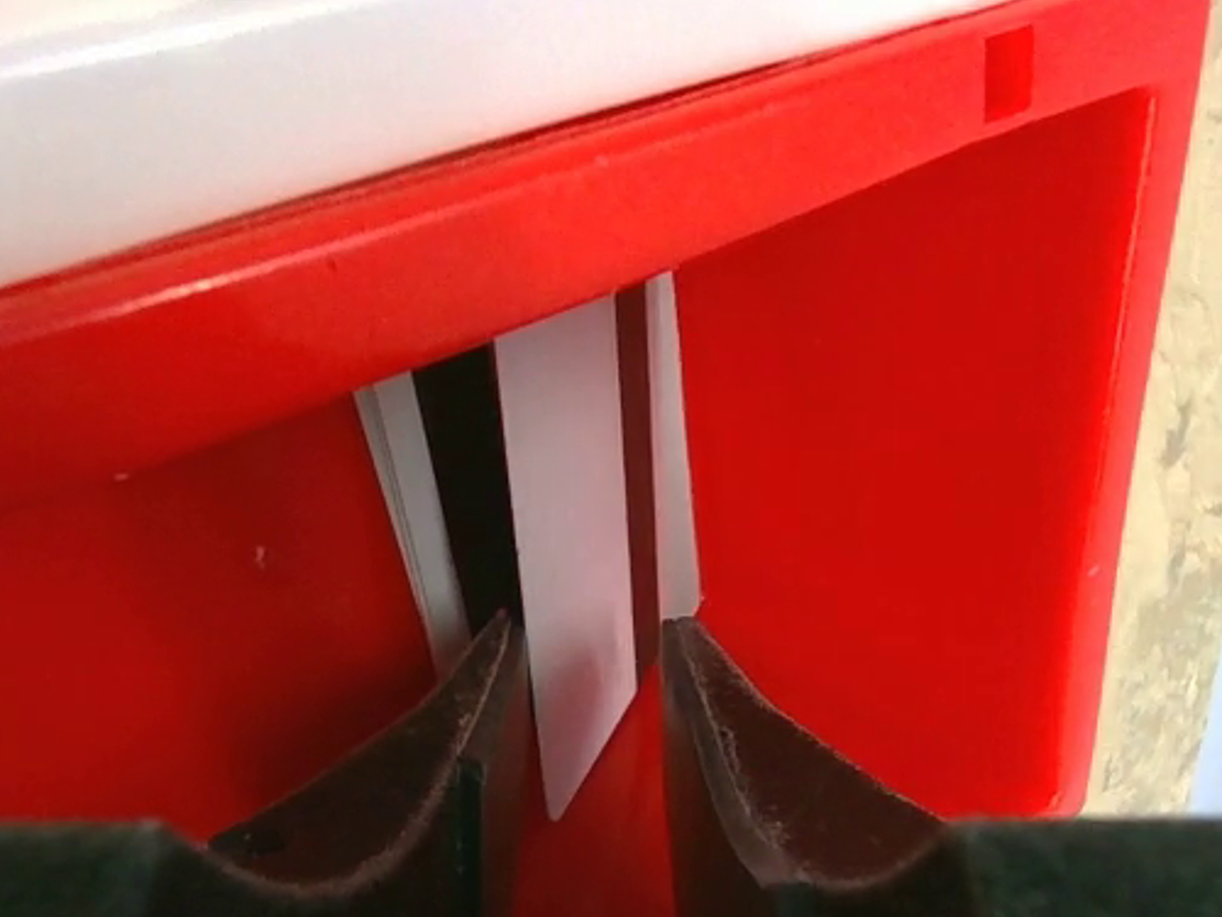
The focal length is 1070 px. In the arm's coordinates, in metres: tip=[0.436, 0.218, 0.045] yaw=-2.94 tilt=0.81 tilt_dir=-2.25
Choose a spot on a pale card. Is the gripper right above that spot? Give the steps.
Pale card: pixel (575, 509)
Going straight down, the gripper lands at: (518, 588)
Error right in the picture: about 0.011 m
Error up in the picture: about 0.009 m
Picture right, in the arm's axes = (cos(yaw), sin(yaw)) = (cos(-2.94), sin(-2.94)) = (-0.980, -0.200)
Picture up, in the arm's axes = (-sin(yaw), cos(yaw)) = (0.200, -0.980)
Move = error right * picture right + error up * picture up = 0.011 * (-0.980, -0.200) + 0.009 * (0.200, -0.980) = (-0.009, -0.011) m
Target = tip + move = (0.436, 0.218) + (-0.009, -0.011) = (0.427, 0.207) m
Length of the move = sqrt((-0.009)^2 + (-0.011)^2) = 0.014 m
Lined up (within 0.02 m)? 0.014 < 0.02, so yes
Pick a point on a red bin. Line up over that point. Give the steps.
Red bin: pixel (917, 412)
Going straight down, the gripper lands at: (518, 588)
Error right in the picture: about 0.038 m
Error up in the picture: about 0.030 m
Picture right, in the arm's axes = (cos(yaw), sin(yaw)) = (cos(-2.94), sin(-2.94)) = (-0.980, -0.200)
Picture up, in the arm's axes = (-sin(yaw), cos(yaw)) = (0.200, -0.980)
Move = error right * picture right + error up * picture up = 0.038 * (-0.980, -0.200) + 0.030 * (0.200, -0.980) = (-0.031, -0.037) m
Target = tip + move = (0.436, 0.218) + (-0.031, -0.037) = (0.405, 0.181) m
Length of the move = sqrt((-0.031)^2 + (-0.037)^2) = 0.048 m
Already lined up (within 0.02 m)? 0.048 >= 0.02, so no
